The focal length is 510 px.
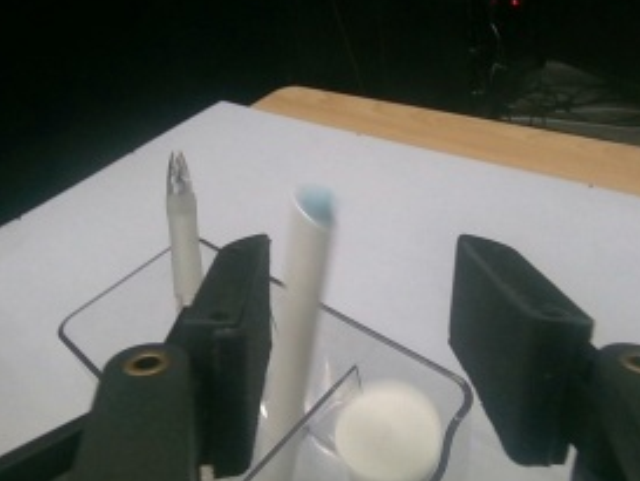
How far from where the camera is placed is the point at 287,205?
0.394 meters

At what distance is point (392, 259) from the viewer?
0.327 meters

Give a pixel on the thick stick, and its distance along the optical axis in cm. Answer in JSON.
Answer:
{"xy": [385, 430], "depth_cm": 13.9}

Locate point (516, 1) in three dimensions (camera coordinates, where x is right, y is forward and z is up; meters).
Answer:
(0.694, 1.814, 0.844)

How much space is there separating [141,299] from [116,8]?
0.691 metres

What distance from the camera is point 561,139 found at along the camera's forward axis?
438 mm

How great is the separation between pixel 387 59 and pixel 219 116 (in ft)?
3.911

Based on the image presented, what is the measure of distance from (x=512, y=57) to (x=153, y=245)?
6.094 feet

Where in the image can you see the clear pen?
[184,233]

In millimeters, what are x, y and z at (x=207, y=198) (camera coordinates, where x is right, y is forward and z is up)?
(-94, 422, 35)

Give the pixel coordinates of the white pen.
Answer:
(303, 303)

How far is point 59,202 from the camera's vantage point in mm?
457

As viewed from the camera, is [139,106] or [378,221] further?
[139,106]

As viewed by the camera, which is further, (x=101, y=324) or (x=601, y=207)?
(x=601, y=207)

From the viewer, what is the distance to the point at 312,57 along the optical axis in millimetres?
1478

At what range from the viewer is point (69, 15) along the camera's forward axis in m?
0.669

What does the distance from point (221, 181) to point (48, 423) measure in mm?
237

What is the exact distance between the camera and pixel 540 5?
1.764 m

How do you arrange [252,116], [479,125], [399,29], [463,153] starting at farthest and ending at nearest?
[399,29], [252,116], [479,125], [463,153]

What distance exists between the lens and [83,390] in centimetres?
28.1
